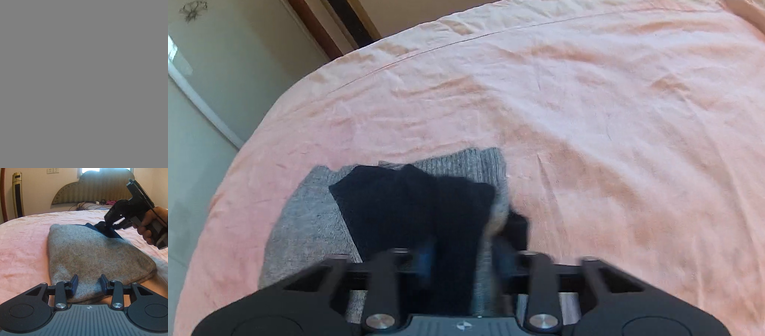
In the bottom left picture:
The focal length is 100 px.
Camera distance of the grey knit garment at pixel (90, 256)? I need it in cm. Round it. 18
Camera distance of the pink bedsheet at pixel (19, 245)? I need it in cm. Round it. 25
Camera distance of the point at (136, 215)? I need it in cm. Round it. 19
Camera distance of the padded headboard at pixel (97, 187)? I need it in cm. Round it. 120
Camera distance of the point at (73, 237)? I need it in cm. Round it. 21
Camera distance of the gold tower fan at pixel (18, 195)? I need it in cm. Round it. 76
